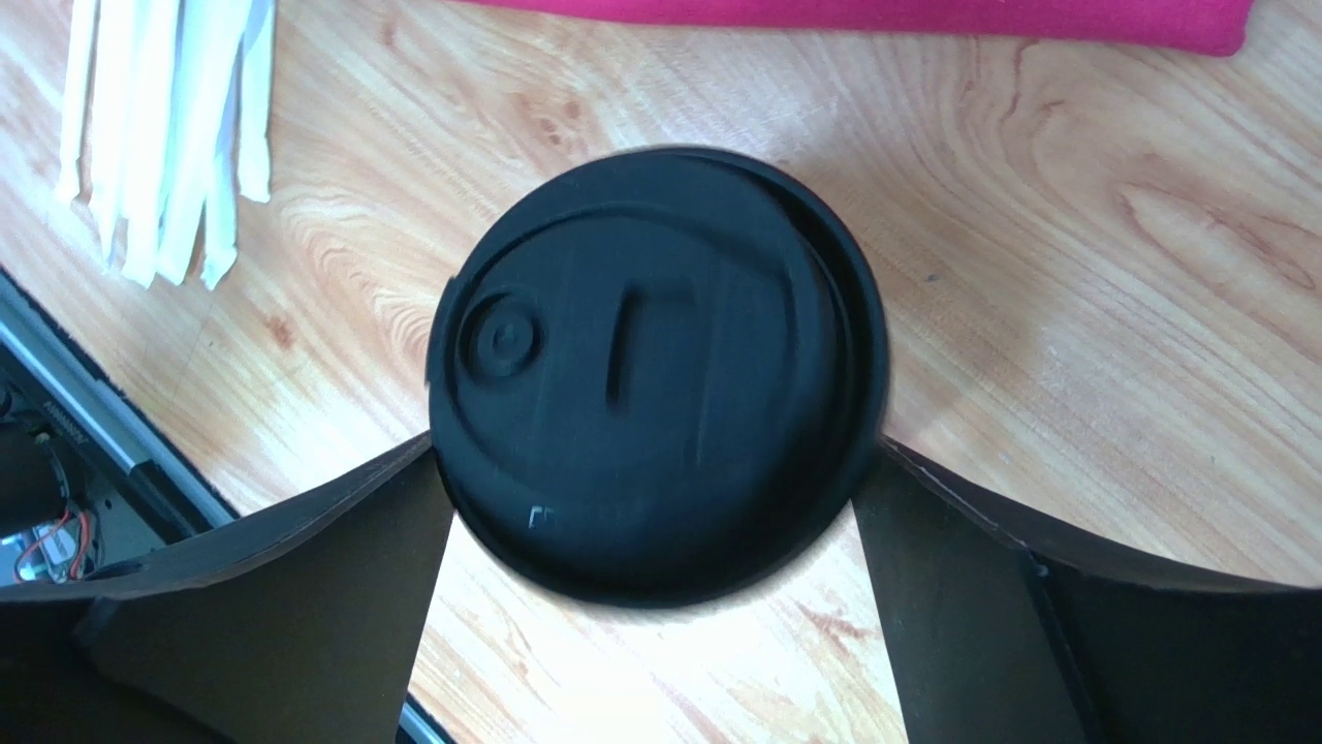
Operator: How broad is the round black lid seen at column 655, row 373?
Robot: About 8.3 cm across.
